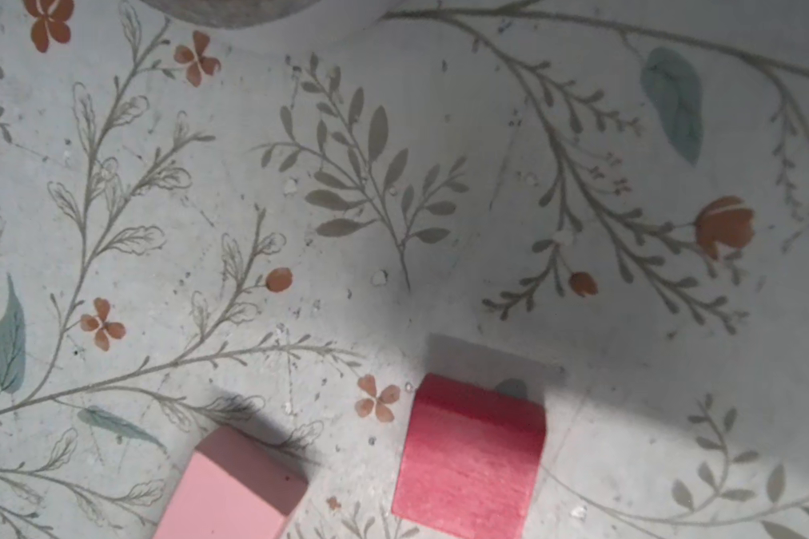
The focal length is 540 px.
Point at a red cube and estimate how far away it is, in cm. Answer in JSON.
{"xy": [475, 440], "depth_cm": 11.9}
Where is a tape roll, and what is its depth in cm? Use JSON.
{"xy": [299, 4], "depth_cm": 10.4}
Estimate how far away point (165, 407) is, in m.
0.155
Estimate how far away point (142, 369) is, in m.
0.155
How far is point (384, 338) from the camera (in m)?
0.137
